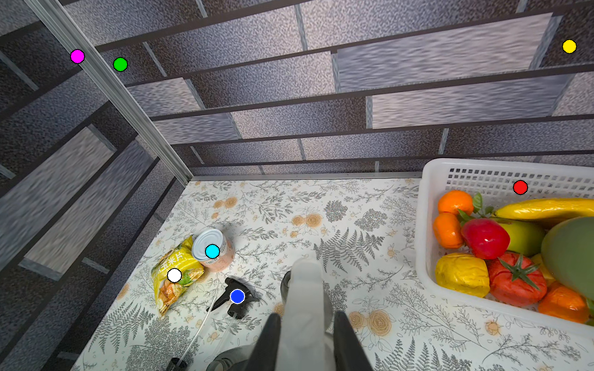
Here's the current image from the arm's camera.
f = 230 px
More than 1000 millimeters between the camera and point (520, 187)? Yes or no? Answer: no
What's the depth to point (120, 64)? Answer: 583 millimeters
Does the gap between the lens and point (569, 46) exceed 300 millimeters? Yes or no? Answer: yes
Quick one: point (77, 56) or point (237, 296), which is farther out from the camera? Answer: point (77, 56)
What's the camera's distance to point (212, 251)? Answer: 506 millimeters
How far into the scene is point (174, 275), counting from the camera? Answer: 510 millimeters
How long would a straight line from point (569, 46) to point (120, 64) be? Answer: 903 millimeters
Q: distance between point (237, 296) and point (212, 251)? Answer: 108 millimeters
